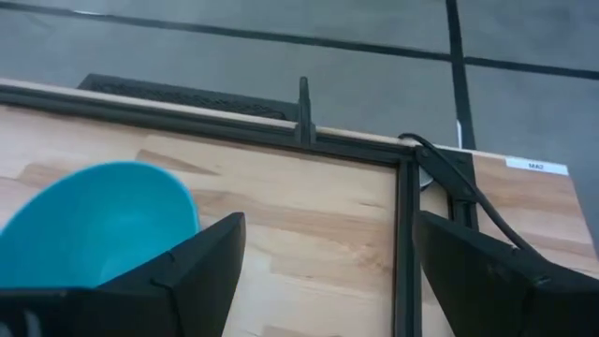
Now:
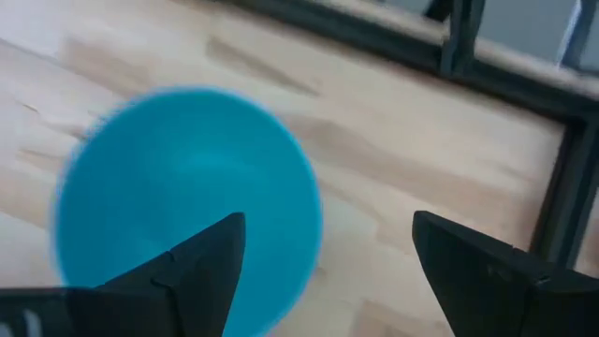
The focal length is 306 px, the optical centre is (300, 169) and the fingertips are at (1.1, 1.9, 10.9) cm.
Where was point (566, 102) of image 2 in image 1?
[386, 153]
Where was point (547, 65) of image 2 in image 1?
[368, 135]
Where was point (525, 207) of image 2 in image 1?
[383, 227]
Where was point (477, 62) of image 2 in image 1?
[320, 134]
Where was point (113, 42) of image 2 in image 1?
[65, 161]
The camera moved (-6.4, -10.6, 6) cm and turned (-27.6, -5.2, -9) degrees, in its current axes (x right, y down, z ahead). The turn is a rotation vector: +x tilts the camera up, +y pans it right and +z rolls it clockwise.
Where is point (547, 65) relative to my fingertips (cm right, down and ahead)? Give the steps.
Same point in image 1: (368, 135)
Lens distortion: small
Corrected for the turn = (368, 135) rotated by (27.6, 5.2, 9) degrees = (433, -22)
Disparity in x = 433 - 547 = -114 px
Pixels from centre = 433 - 300 = 133 px
Depth = (focal length · move right - pixels from centre · move ahead) / disparity = (306 · (-6.4) - 133 · 6) / (-114) = (-1958.4 - 798) / (-114) = -2756.4 / (-114) = 24.2 cm
Right of the camera ≈ 19.8 cm
Down from the camera ≈ -8.3 cm
Offset = (right, down, depth) - fingertips = (19.8, -8.3, 24.2) - (1.1, 1.9, 10.9) = (18.7, -10.2, 13.3) cm
Is that point where the fingertips would close? no
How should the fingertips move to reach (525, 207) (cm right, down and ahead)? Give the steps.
Same point in image 1: (383, 227)
Lens distortion: small
Corrected for the turn = (383, 227) rotated by (27.6, 5.2, 9) degrees = (417, 92)
Disparity in y = 92 - 207 = -115 px
Pixels from centre = 92 - 169 = -77 px
Depth = (focal length · move down - pixels from centre · move ahead) / disparity = (306 · (-10.6) - (-77) · 6) / (-115) = (-3243.6 - (-462)) / (-115) = -2781.6 / (-115) = 24.2 cm
Right of the camera ≈ 18.0 cm
Down from the camera ≈ 3.0 cm
Offset = (right, down, depth) - fingertips = (18.0, 3.0, 24.2) - (1.1, 1.9, 10.9) = (16.9, 1.1, 13.3) cm
Is that point where the fingertips would close? no
